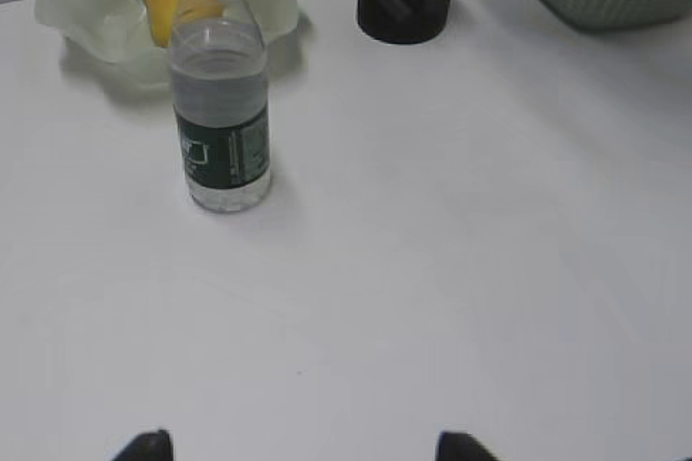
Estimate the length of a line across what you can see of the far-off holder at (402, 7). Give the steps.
Physical size ≈ 7.5 cm
Edges: (357, 12), (448, 12)
Size in the image = 448 - 357 = 91 px
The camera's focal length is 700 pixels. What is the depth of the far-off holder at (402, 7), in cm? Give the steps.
Depth = focal length · physical size / size in the image = 700 · 7.5 / 91 = 57.7 cm
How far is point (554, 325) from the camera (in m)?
0.42
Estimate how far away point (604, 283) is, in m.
0.43
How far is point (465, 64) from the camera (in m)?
0.57
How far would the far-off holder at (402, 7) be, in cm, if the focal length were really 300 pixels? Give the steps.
Depth = focal length · physical size / size in the image = 300 · 7.5 / 91 = 24.7 cm
